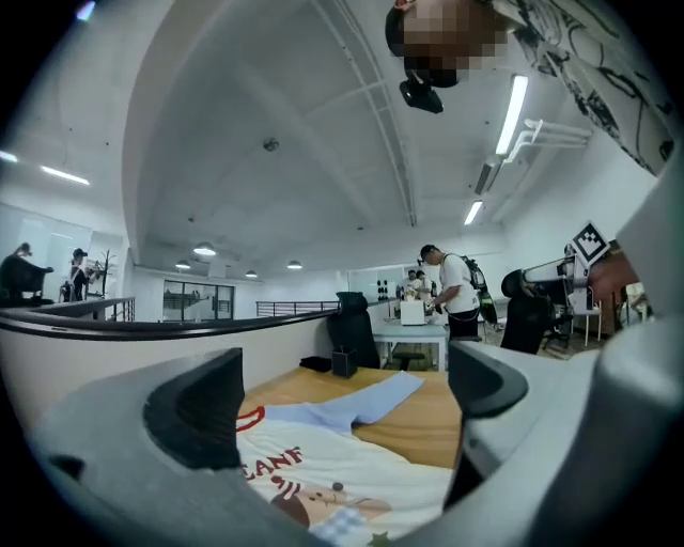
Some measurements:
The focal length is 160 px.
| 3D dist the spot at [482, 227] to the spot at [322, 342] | 570 cm |
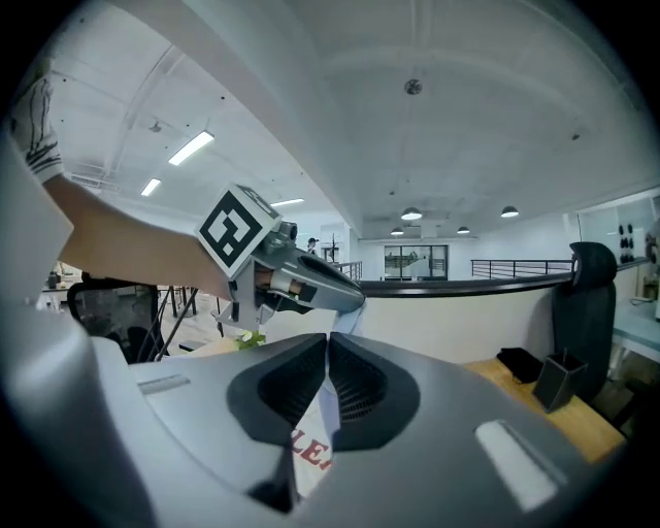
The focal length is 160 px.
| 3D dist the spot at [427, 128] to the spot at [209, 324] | 521 cm |
